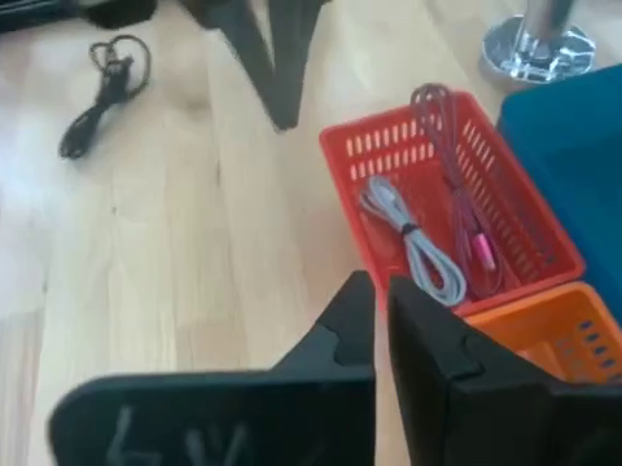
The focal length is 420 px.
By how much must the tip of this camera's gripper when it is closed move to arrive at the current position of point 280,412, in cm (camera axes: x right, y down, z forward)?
(-2.2, -0.3, -7.3)

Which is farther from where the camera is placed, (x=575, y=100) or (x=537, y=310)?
(x=575, y=100)

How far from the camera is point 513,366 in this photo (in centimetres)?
6.1

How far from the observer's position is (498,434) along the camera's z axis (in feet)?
0.161

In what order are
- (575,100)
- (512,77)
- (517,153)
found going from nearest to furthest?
(517,153), (575,100), (512,77)

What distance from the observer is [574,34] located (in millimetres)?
363

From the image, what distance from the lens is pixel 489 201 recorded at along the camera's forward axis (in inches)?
11.39

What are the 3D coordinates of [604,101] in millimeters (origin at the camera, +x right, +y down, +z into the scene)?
(218, -98, 293)

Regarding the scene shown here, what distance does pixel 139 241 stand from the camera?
13.30 inches

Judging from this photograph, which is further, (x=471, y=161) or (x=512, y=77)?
(x=512, y=77)

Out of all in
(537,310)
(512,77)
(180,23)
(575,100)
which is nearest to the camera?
(537,310)

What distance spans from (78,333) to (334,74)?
307 mm

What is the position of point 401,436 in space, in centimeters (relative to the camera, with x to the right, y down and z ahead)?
(5.3, 11.9, 24.1)

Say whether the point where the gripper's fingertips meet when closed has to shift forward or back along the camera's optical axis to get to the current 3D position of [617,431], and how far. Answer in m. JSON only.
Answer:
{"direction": "back", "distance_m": 0.073}

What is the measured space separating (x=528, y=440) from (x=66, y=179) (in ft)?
1.372

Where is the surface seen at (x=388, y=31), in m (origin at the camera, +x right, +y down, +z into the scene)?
(0.080, -0.209, 0.428)

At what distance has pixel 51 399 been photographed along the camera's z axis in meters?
0.284

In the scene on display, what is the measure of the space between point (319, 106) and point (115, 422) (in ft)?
1.229

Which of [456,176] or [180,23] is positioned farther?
[180,23]

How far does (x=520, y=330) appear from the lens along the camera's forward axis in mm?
231

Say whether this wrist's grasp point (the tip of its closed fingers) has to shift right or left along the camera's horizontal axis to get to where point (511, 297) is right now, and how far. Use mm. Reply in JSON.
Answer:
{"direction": "right", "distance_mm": 88}

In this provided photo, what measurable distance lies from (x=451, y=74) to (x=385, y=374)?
0.927 feet

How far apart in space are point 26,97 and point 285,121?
37.9cm

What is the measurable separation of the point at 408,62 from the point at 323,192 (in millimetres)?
169

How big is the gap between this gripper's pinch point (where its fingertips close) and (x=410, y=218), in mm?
196

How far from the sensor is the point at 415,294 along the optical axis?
89 mm

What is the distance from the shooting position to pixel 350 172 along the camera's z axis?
0.318 metres
